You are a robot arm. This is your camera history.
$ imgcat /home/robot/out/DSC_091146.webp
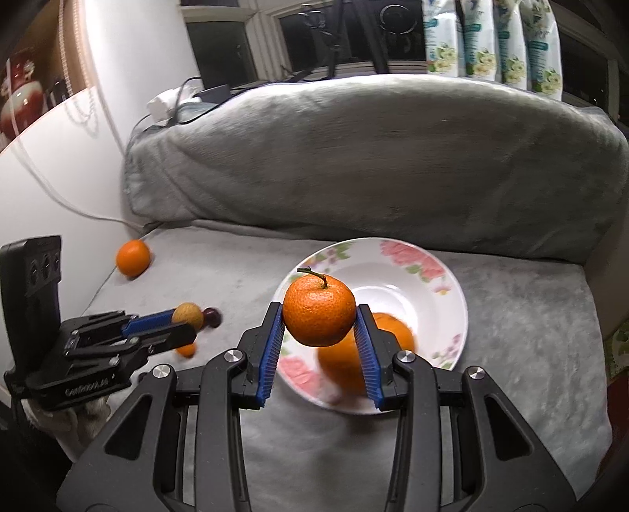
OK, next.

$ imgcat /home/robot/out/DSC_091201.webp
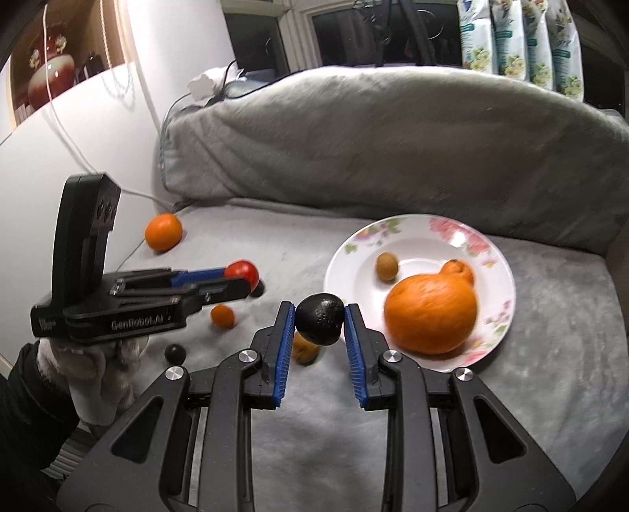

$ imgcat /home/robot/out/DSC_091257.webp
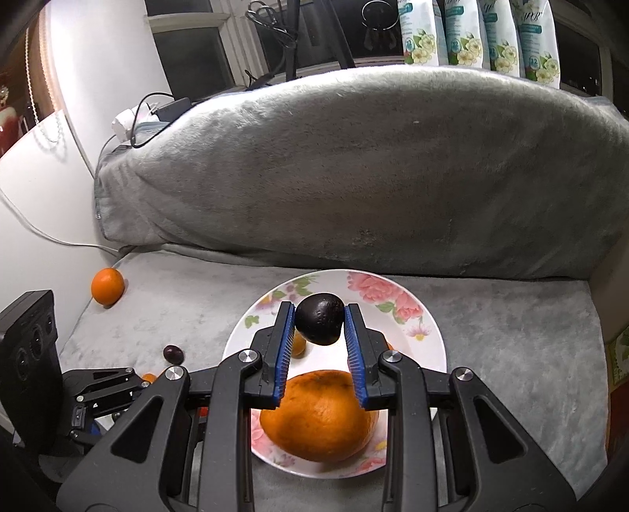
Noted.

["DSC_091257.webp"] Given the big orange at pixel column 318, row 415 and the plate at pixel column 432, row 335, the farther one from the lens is the plate.
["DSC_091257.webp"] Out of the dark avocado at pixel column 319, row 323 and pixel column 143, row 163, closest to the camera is the dark avocado at pixel column 319, row 323.
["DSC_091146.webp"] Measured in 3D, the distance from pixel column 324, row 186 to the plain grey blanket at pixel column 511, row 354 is 26.3 cm.
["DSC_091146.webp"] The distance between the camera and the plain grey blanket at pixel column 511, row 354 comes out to 15.4 cm.
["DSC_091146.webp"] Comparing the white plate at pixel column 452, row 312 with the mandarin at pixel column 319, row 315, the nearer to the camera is the mandarin.
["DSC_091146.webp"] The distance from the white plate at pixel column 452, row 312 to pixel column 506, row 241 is 12.7 cm.
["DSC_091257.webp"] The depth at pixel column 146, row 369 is 21.7 cm.
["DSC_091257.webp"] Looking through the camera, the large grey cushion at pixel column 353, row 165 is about 17.5 cm away.
